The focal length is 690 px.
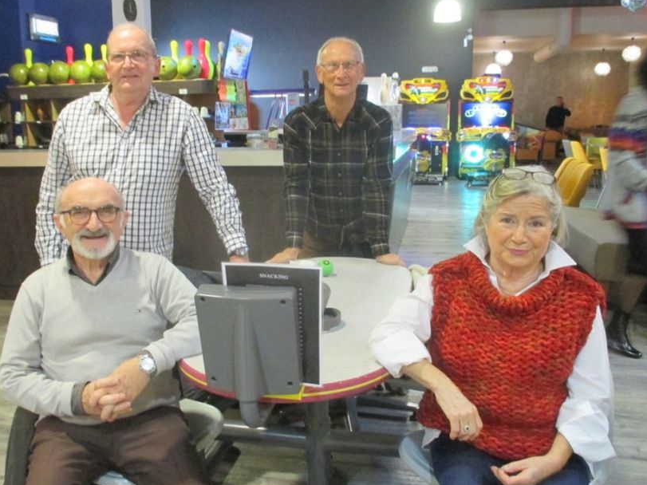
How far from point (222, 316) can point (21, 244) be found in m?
4.09

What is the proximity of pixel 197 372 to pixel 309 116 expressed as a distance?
154 cm

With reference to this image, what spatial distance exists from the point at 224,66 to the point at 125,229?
4.37 meters

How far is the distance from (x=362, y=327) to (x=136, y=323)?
0.67 m

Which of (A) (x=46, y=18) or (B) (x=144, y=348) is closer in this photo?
(B) (x=144, y=348)

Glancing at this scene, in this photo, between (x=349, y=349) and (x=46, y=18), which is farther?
(x=46, y=18)

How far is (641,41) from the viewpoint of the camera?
58.7ft

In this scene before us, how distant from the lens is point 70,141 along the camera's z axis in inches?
99.4

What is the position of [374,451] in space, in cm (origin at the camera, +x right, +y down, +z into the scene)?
(17, 70, 232)

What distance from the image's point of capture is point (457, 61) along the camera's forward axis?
41.9ft

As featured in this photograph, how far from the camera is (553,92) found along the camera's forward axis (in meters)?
20.4

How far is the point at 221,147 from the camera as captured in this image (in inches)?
197

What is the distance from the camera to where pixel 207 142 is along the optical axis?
106 inches

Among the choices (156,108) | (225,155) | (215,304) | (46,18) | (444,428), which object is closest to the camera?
(215,304)

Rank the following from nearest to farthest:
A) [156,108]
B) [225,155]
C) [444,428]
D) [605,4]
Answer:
[444,428] → [156,108] → [225,155] → [605,4]

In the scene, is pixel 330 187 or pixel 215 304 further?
pixel 330 187

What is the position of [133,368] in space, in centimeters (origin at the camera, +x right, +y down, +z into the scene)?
(-52, 35, 189)

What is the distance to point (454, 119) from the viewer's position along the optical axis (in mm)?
13222

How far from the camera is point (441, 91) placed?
40.5ft

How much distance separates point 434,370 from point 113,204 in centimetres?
101

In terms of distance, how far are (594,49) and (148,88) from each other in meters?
19.7

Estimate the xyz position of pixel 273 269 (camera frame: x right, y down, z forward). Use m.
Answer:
(-0.11, 0.06, 1.54)

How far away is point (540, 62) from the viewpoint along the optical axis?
20.2 meters
